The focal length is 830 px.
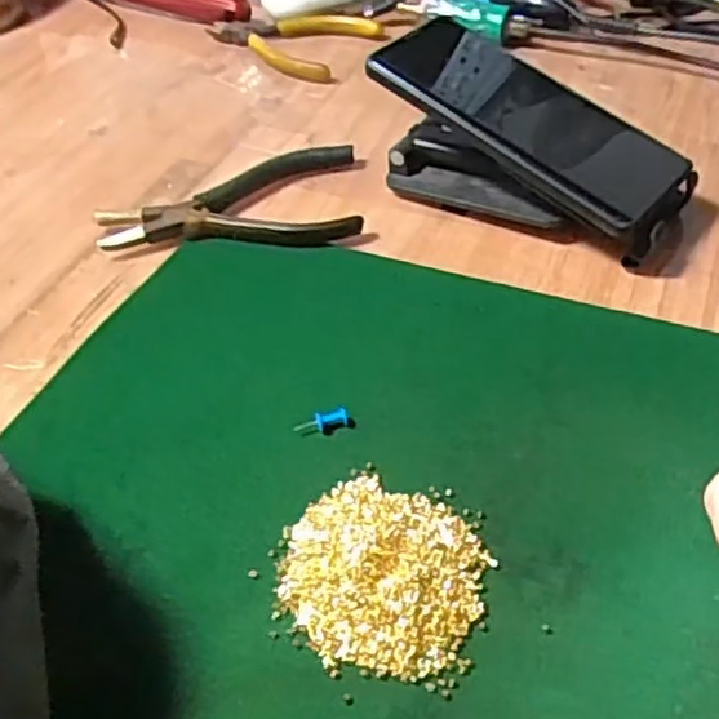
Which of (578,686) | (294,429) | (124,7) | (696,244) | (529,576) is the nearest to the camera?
(578,686)

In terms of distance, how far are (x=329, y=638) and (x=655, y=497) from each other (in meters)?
0.135

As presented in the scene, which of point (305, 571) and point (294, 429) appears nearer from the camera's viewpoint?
point (305, 571)

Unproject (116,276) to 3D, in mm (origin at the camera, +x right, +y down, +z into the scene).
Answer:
(-125, -42, 432)

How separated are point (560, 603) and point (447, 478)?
0.066 metres

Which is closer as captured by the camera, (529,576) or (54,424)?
(529,576)

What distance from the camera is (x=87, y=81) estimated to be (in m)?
0.585

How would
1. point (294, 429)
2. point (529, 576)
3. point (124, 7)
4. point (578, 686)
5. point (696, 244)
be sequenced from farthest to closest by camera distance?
point (124, 7), point (696, 244), point (294, 429), point (529, 576), point (578, 686)

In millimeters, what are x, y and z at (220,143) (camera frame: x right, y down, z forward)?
(-86, -132, 518)

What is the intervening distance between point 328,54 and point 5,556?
18.33 inches

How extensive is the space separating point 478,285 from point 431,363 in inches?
2.14

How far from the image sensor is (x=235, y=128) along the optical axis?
0.531m

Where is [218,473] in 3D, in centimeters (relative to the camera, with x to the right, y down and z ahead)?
(-5.7, 4.6, 33.9)

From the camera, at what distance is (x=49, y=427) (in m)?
0.361

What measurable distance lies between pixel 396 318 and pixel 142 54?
35.2cm

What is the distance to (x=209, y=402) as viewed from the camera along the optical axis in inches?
14.53

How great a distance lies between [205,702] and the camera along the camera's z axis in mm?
270

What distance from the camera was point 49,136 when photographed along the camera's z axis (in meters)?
0.538

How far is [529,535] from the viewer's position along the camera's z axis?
0.306 metres

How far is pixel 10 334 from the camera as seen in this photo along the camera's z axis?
0.407 m

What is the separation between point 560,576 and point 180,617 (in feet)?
0.445

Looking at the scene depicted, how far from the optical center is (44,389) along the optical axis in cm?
37.7

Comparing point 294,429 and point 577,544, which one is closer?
point 577,544
